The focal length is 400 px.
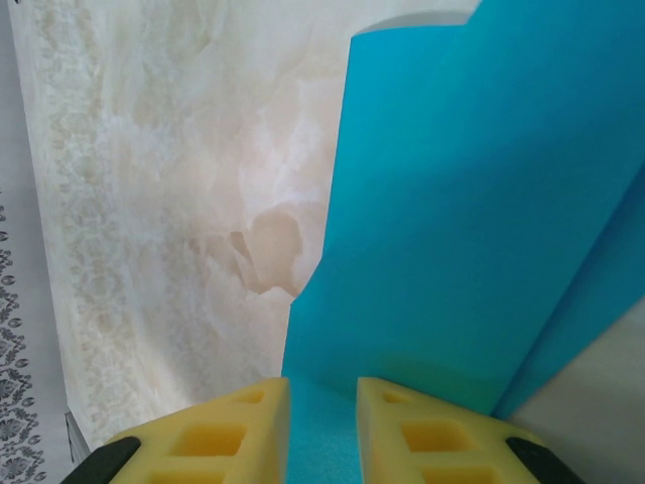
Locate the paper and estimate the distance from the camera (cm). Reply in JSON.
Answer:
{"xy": [454, 223], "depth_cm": 7.3}

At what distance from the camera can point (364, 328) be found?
0.092 m

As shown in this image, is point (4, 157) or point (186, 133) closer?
point (186, 133)

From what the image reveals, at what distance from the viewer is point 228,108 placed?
12.9cm

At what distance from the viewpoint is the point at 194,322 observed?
0.173 metres

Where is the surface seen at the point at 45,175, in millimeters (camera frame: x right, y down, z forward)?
(-295, -75, 417)

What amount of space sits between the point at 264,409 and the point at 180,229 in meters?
0.116

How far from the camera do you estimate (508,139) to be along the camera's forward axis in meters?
0.064

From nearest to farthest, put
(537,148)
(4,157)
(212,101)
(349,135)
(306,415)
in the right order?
(537,148) → (349,135) → (306,415) → (212,101) → (4,157)

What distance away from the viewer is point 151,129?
18.0 cm

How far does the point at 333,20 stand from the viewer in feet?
0.296

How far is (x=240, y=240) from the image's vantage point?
0.438 ft

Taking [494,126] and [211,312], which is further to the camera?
[211,312]

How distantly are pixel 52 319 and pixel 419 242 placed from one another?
1.998ft

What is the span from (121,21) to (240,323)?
16.1cm

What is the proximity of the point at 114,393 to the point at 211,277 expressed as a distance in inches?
8.92

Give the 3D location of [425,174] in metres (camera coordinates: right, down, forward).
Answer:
(0.020, -0.014, 0.076)

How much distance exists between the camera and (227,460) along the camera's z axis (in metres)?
0.058
